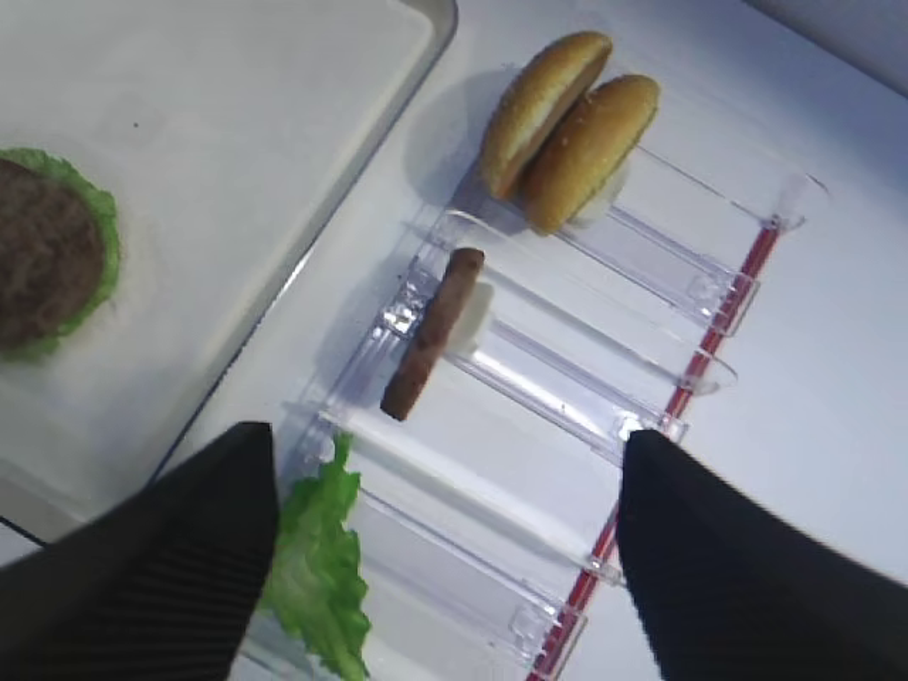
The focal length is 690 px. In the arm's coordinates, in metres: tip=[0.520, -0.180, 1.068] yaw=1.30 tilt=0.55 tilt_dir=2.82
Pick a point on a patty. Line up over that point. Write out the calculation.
Patty: at (433, 334)
Going straight down, the gripper lands at: (435, 444)
Offset right in the image ≈ -0.003 m
Offset up in the image ≈ 0.048 m
Image right, in the arm's axes = (cos(yaw), sin(yaw)) = (cos(1.30), sin(1.30)) = (0.267, 0.964)
Image up, in the arm's axes = (-sin(yaw), cos(yaw)) = (-0.964, 0.267)
Move = offset right · image right + offset up · image up = -0.003 · (0.267, 0.964) + 0.048 · (-0.964, 0.267) = (-0.047, 0.010) m
Goal = tip + move = (0.520, -0.180) + (-0.047, 0.010) = (0.473, -0.170) m
Distance to move = √((-0.047)² + 0.010²) = 0.048 m
Lined up before the move (within 0.02 m)? 0.048 ≥ 0.02, so no
